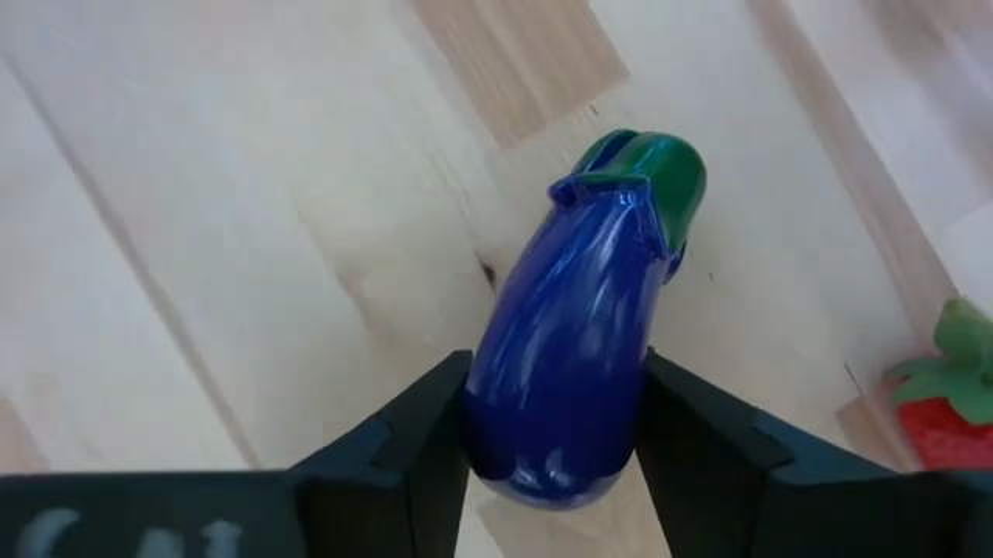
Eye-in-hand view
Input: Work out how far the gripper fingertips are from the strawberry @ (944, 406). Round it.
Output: approx. 9 centimetres
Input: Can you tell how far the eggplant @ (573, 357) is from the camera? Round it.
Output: approx. 8 centimetres
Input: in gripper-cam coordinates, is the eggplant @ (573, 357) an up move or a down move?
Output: up
